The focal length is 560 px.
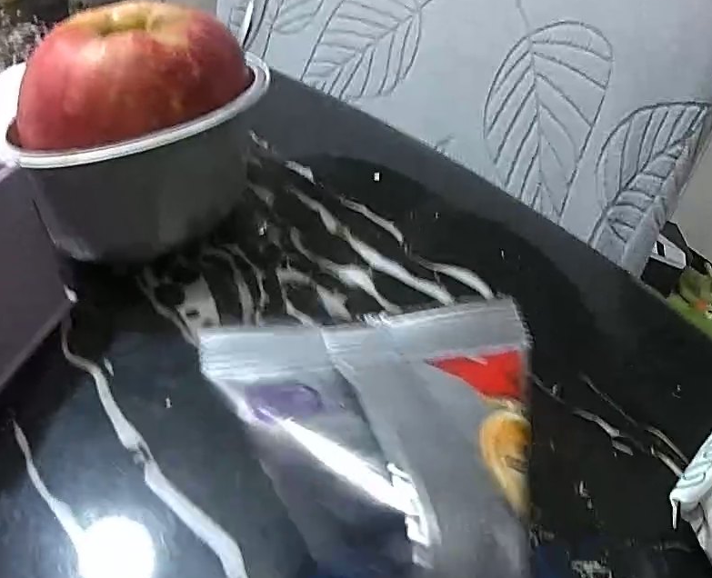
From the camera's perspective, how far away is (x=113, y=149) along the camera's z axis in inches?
5.71

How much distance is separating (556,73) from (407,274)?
21.6 cm

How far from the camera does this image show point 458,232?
217mm

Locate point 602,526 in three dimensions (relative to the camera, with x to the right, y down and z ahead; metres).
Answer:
(0.066, 0.063, 0.129)

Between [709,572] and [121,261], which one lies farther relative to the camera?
[121,261]

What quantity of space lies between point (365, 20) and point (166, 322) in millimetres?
316

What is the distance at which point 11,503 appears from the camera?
0.126m

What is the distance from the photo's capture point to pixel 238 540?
0.409 feet

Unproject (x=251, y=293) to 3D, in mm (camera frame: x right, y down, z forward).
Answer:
(-35, 1, 186)

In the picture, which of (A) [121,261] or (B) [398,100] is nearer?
(A) [121,261]

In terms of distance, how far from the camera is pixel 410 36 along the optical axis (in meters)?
0.379

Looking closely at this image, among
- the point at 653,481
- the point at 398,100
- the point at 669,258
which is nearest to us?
the point at 653,481

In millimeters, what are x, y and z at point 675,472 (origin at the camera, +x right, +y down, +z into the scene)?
(97, 53, 143)

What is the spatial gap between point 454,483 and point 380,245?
137mm

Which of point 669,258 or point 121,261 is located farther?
point 669,258

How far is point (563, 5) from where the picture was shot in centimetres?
31.3

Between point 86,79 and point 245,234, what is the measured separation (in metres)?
0.088

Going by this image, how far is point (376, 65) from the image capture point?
39.7 centimetres

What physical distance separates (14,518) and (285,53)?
408mm

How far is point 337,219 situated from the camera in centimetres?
21.8

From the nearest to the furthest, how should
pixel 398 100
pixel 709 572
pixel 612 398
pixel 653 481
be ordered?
pixel 709 572 → pixel 653 481 → pixel 612 398 → pixel 398 100

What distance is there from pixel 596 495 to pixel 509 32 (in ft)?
1.016

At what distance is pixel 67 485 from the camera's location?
13.2 centimetres
